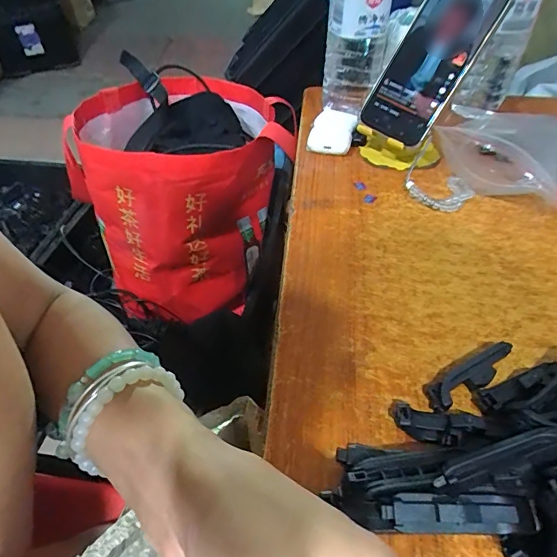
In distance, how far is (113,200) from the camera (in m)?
0.573

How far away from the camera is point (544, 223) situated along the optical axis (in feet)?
1.385

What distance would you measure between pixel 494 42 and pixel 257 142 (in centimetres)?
32.7

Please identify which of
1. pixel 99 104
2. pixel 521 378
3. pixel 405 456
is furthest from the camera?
pixel 99 104

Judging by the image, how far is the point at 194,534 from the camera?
0.446ft

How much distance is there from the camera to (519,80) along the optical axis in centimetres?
122.1

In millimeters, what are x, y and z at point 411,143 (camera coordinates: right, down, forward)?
(144, -146, 466)

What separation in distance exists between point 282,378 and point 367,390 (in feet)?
0.183

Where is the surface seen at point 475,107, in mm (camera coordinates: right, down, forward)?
(271, -236, 594)

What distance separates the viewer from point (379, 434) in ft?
0.851

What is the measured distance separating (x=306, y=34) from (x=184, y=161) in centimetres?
54.2

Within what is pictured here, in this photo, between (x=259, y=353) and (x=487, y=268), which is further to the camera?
(x=259, y=353)

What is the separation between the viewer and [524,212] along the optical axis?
435mm

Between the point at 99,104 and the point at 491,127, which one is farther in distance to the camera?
the point at 99,104

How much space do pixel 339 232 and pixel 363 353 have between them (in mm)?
135

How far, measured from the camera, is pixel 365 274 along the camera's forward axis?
35.9cm

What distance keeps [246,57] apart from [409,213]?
0.978 metres

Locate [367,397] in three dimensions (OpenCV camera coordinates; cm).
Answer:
(5.7, 7.7, 27.7)

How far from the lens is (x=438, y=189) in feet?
1.521

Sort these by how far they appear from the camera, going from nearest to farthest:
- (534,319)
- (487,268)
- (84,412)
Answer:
(84,412)
(534,319)
(487,268)

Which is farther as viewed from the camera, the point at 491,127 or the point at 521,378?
the point at 491,127

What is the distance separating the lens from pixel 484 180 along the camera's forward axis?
1.396 feet

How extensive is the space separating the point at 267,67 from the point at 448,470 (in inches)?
44.38
